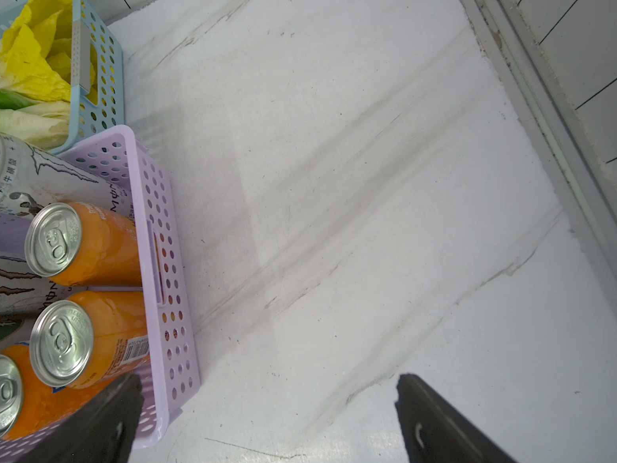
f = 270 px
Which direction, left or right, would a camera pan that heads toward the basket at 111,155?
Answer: left
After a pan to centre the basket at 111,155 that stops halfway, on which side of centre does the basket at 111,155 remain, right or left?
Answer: left
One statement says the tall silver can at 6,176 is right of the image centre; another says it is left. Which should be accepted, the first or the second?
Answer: the second
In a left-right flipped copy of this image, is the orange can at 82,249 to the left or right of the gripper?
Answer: right
